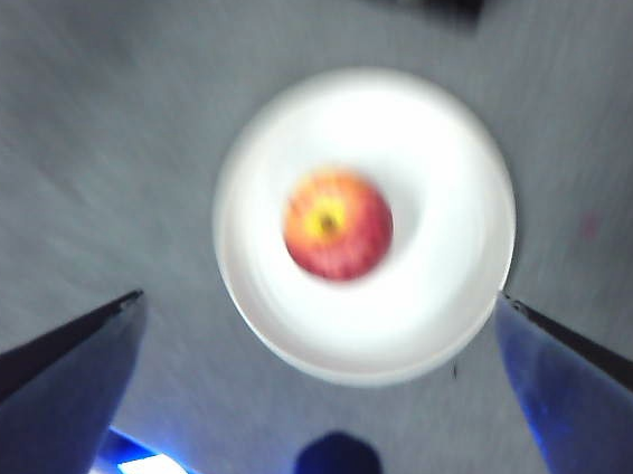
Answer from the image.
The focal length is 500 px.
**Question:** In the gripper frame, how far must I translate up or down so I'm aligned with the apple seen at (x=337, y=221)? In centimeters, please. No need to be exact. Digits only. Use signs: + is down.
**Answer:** 5

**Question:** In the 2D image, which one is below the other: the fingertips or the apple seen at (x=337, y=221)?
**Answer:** the fingertips

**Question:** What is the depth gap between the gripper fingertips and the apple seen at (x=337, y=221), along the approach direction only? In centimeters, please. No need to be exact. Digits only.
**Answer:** 17

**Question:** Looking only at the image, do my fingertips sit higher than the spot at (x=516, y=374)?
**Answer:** yes

